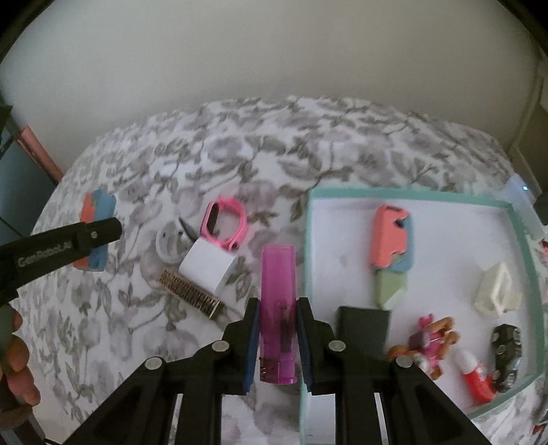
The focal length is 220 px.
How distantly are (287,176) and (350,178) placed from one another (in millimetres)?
78

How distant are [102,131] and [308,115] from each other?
791 mm

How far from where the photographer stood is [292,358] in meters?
0.10

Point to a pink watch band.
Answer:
(223, 223)

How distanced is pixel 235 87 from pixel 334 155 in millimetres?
334

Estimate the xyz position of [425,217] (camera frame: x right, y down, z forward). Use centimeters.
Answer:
(16.9, -1.0, 20.6)

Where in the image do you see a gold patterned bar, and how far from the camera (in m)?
(190, 293), 0.194 m

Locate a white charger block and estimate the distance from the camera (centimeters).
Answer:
(208, 267), 19.1 centimeters

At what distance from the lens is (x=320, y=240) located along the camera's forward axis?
0.21 m

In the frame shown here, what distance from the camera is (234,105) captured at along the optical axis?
0.42 metres

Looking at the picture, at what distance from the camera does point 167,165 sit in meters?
0.32

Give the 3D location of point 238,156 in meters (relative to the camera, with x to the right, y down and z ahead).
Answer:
(-0.051, -0.098, 0.313)

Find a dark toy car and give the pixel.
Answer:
[507,348]

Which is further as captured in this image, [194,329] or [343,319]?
[194,329]

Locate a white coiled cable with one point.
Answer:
(167, 241)

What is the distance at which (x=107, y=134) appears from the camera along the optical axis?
57.6 cm

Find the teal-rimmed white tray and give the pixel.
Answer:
(309, 244)

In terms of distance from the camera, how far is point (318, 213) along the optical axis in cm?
23.2

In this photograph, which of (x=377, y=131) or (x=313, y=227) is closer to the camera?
(x=313, y=227)

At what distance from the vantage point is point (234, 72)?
0.42 metres

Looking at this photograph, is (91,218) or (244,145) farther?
(244,145)

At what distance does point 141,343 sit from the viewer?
0.600ft

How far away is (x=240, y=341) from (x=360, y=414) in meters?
0.05
